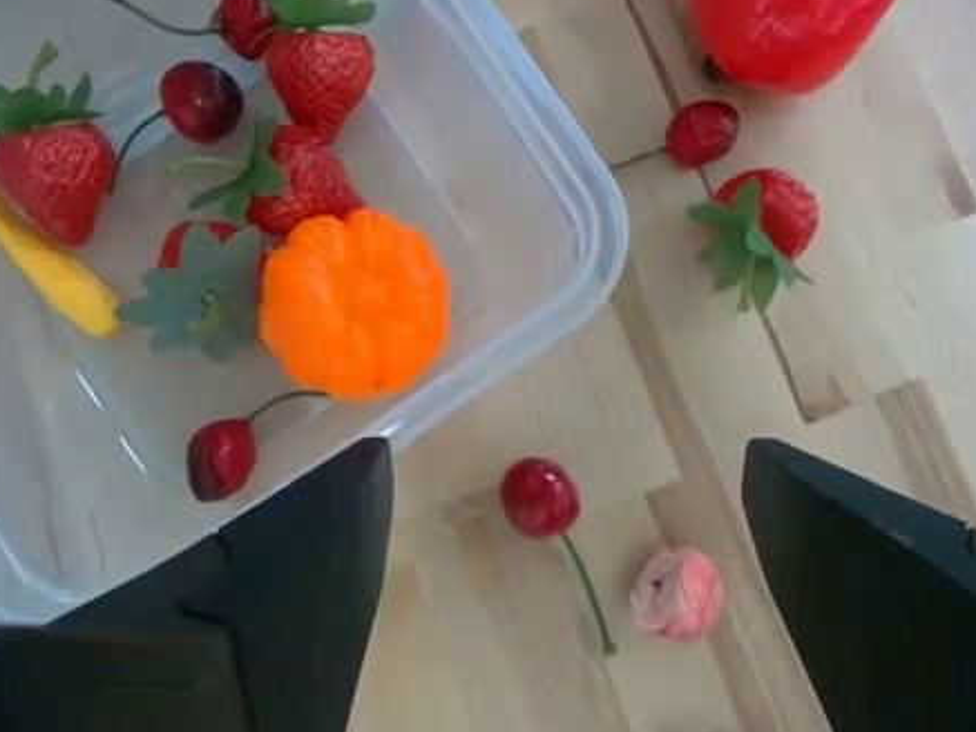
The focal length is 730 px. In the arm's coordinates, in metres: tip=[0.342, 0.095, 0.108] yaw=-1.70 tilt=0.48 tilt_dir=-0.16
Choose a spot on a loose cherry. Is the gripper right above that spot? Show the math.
Loose cherry: pixel (534, 494)
Where the gripper would land: (546, 453)
Error right in the picture: about -0.005 m
Error up in the picture: about -0.012 m
Picture right, in the arm's axes = (cos(yaw), sin(yaw)) = (cos(-1.70), sin(-1.70)) = (-0.129, -0.992)
Picture up, in the arm's axes = (-sin(yaw), cos(yaw)) = (0.992, -0.129)
Move = error right * picture right + error up * picture up = -0.005 * (-0.129, -0.992) + (-0.012) * (0.992, -0.129) = (-0.011, 0.007) m
Target = tip + move = (0.342, 0.095) + (-0.011, 0.007) = (0.331, 0.102) m
Length of the move = sqrt((-0.011)^2 + 0.007^2) = 0.013 m
Lined up (within 0.02 m)? 0.013 < 0.02, so yes
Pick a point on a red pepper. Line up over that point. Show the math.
Red pepper: pixel (802, 3)
Where the gripper would land: (546, 453)
Error right in the picture: about 0.069 m
Error up in the picture: about 0.125 m
Picture right, in the arm's axes = (cos(yaw), sin(yaw)) = (cos(-1.70), sin(-1.70)) = (-0.129, -0.992)
Picture up, in the arm's axes = (-sin(yaw), cos(yaw)) = (0.992, -0.129)
Move = error right * picture right + error up * picture up = 0.069 * (-0.129, -0.992) + 0.125 * (0.992, -0.129) = (0.115, -0.085) m
Target = tip + move = (0.342, 0.095) + (0.115, -0.085) = (0.457, 0.010) m
Length of the move = sqrt(0.115^2 + (-0.085)^2) = 0.143 m
Lined up before moving (within 0.02 m)? 0.143 >= 0.02, so no
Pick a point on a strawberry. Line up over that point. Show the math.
Strawberry: pixel (767, 222)
Where the gripper would land: (546, 453)
Error right in the picture: about 0.063 m
Error up in the picture: about 0.068 m
Picture right, in the arm's axes = (cos(yaw), sin(yaw)) = (cos(-1.70), sin(-1.70)) = (-0.129, -0.992)
Picture up, in the arm's axes = (-sin(yaw), cos(yaw)) = (0.992, -0.129)
Move = error right * picture right + error up * picture up = 0.063 * (-0.129, -0.992) + 0.068 * (0.992, -0.129) = (0.059, -0.071) m
Target = tip + move = (0.342, 0.095) + (0.059, -0.071) = (0.401, 0.024) m
Length of the move = sqrt(0.059^2 + (-0.071)^2) = 0.092 m
Lined up before moving (within 0.02 m)? 0.092 >= 0.02, so no
